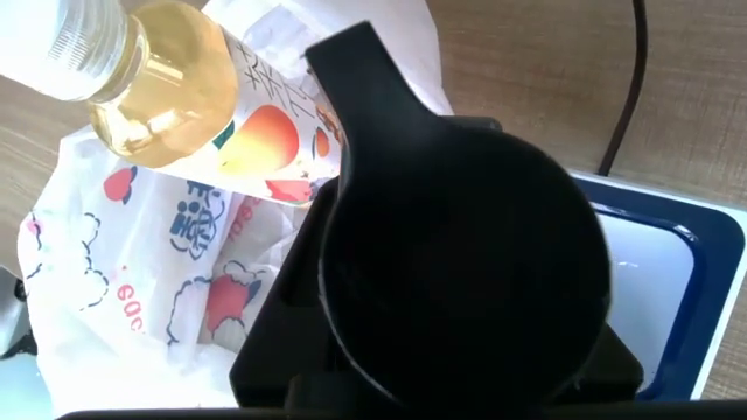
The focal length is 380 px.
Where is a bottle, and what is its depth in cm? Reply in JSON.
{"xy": [175, 82], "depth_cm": 13.1}
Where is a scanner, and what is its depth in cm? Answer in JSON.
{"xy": [665, 292], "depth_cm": 13.8}
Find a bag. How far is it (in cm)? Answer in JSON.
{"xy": [105, 268], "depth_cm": 26.3}
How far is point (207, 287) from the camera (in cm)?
27.7
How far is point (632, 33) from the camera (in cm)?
20.9
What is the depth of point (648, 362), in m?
0.14
